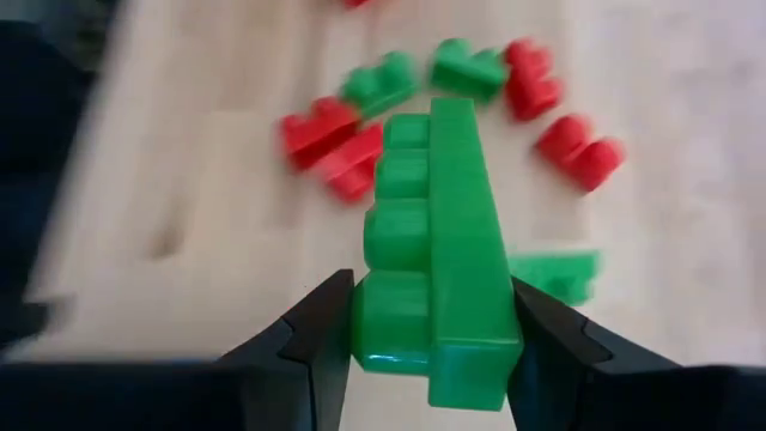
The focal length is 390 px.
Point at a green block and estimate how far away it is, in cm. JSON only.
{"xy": [437, 331], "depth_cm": 8.1}
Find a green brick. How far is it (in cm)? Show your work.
Pixel: (378, 87)
Opposite edges: (347, 101), (415, 67)
Apparent span = √((415 - 347)² + (101 - 67)²) = 76 px
Real span ≈ 6.3 cm
Distance from the camera = focal length × real span / apparent span = 390 × 6.3 / 76 = 32.3 cm
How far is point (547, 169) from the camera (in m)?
0.34
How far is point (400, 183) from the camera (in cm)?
12.4
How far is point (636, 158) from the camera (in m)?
0.35
